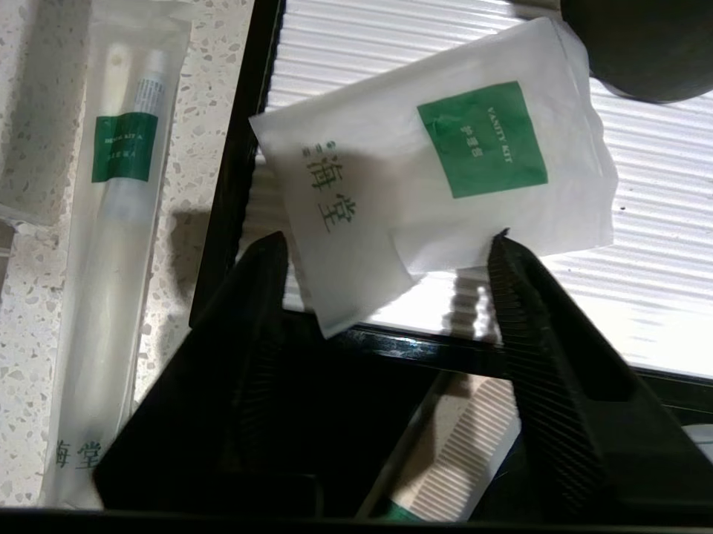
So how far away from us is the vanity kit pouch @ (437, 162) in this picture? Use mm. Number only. 128
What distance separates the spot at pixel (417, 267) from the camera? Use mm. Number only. 129
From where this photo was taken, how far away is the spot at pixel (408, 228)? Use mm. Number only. 129
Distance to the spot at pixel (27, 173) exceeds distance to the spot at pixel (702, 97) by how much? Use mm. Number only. 28
